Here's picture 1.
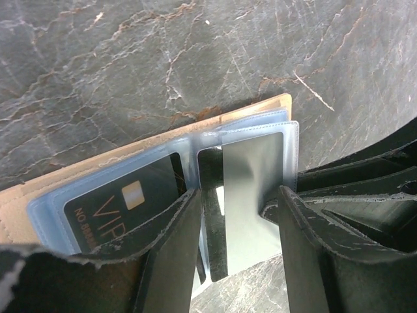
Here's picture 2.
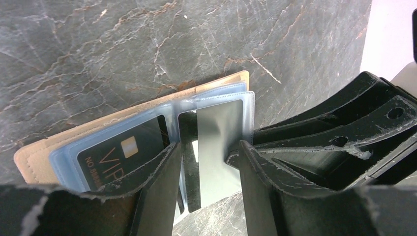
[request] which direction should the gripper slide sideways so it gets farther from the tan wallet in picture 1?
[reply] right
